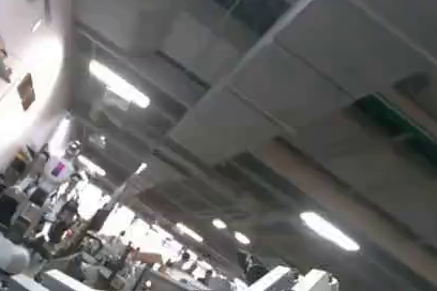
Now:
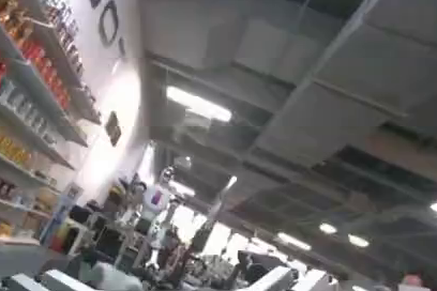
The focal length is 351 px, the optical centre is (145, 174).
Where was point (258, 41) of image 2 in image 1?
[184, 35]
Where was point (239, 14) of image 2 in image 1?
[171, 3]
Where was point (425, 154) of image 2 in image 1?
[304, 170]
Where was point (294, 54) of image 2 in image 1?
[214, 55]
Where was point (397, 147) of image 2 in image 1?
[284, 159]
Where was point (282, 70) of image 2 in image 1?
[201, 68]
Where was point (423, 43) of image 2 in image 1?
[316, 71]
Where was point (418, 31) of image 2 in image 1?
[314, 59]
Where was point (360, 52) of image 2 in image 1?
[267, 67]
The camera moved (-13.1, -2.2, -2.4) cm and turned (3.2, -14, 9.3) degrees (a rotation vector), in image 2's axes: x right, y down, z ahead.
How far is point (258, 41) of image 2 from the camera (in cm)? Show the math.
In image 1: (184, 35)
Lens distortion: small
With the camera's turn undone = (184, 35) rotated by (-3.2, 14, -9.3) degrees = (250, 39)
Disparity in x = 250 − 258 = -8 px, too small to triangulate
Estimated depth ≈ 508.3 cm
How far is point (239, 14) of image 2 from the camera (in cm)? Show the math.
In image 1: (171, 3)
Lens distortion: small
With the camera's turn undone = (171, 3) rotated by (-3.2, 14, -9.3) degrees = (231, 12)
Disparity in x = 231 − 239 = -8 px, too small to triangulate
Estimated depth ≈ 477.3 cm
